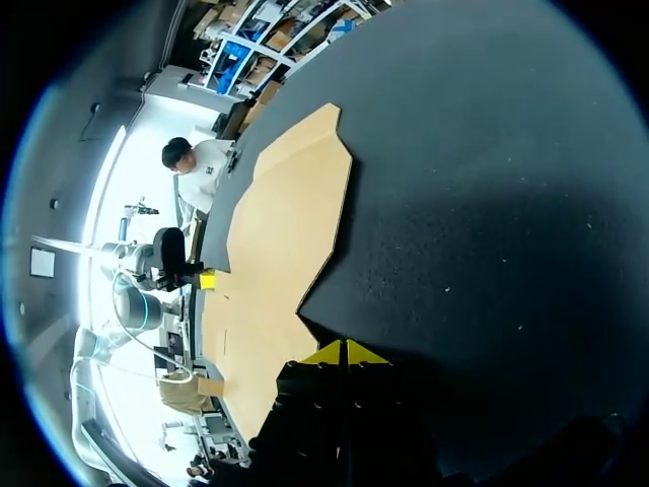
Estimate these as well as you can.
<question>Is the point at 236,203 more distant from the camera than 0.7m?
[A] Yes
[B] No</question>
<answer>[B]</answer>
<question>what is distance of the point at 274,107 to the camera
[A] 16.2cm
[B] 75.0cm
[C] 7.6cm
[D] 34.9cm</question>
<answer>[D]</answer>
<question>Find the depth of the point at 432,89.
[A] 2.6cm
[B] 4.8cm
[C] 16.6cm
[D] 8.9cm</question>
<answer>[D]</answer>
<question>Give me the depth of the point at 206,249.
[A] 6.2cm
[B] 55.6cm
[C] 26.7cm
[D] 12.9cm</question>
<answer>[B]</answer>
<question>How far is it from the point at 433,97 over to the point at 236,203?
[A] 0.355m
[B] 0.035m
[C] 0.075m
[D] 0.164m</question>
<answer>[A]</answer>
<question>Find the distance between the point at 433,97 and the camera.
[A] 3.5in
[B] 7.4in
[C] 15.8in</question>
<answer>[A]</answer>
